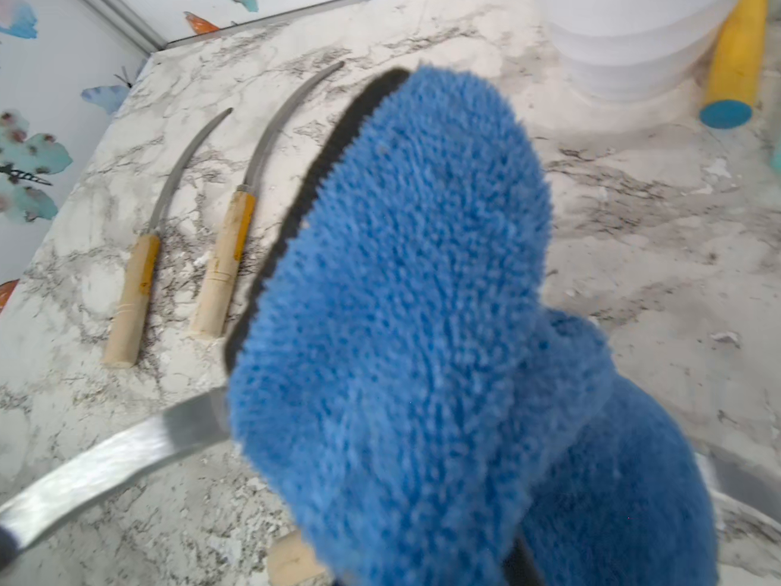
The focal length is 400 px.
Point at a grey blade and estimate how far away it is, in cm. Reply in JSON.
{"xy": [291, 104], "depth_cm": 42.5}
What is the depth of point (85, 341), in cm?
41.4
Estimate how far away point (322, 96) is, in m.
0.416
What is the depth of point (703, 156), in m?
0.236
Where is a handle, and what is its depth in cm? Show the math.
Location: (120, 354)
Endpoints: (118, 367), (145, 235)
Size in the image = √((145 − 118)² + (367 − 235)²) = 135 px
Real size ≈ 12.5 cm
Distance from the camera = focal length × real size ÷ size in the image = 400 × 12.5 ÷ 135 = 37.0 cm
